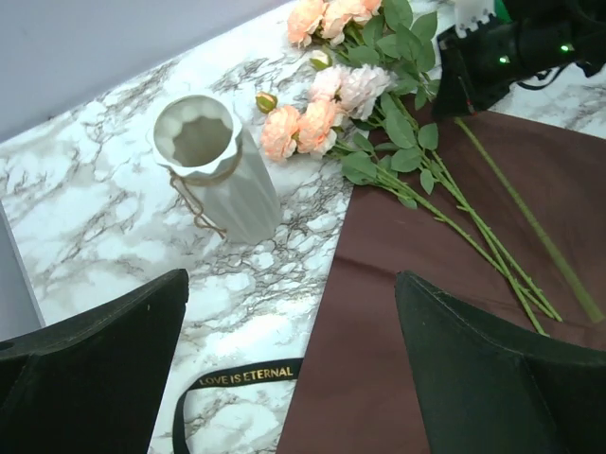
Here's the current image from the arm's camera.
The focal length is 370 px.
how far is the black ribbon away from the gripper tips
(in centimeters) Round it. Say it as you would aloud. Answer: thirty-four centimetres
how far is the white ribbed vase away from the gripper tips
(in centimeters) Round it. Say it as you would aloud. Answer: twenty-one centimetres
